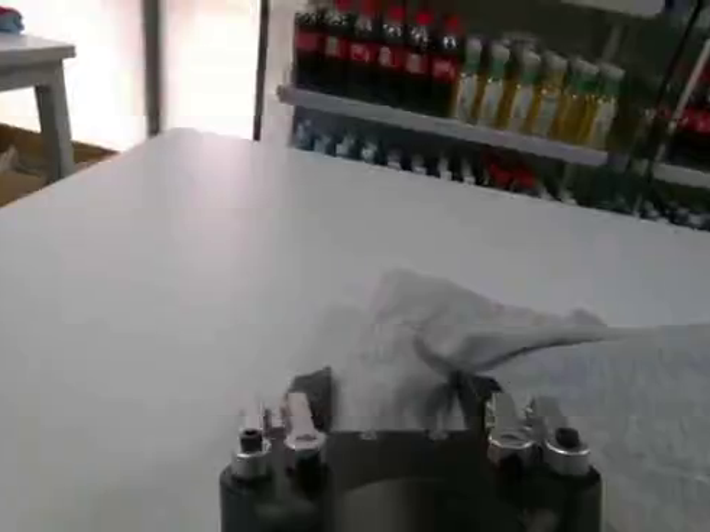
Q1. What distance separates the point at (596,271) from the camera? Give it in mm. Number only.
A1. 405

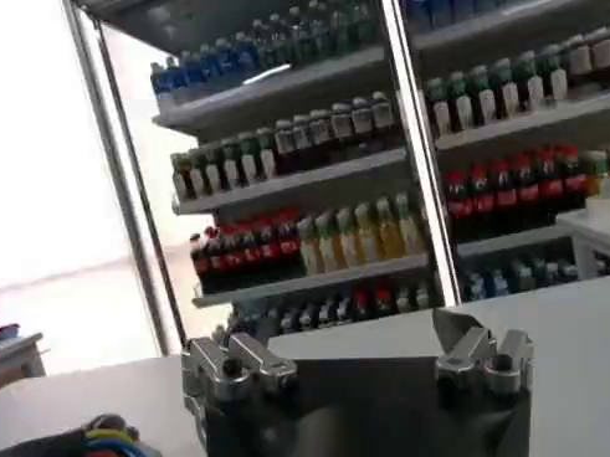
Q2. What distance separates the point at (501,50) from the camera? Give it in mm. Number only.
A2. 1437

